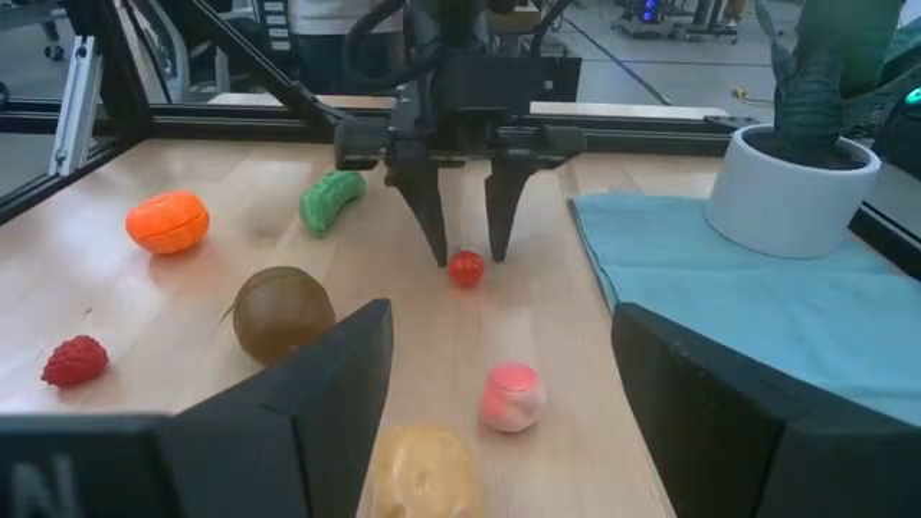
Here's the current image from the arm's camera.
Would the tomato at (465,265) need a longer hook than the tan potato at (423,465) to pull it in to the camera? Yes
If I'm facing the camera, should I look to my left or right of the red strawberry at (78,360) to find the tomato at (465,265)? Left
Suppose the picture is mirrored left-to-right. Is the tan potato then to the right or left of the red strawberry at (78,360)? Left
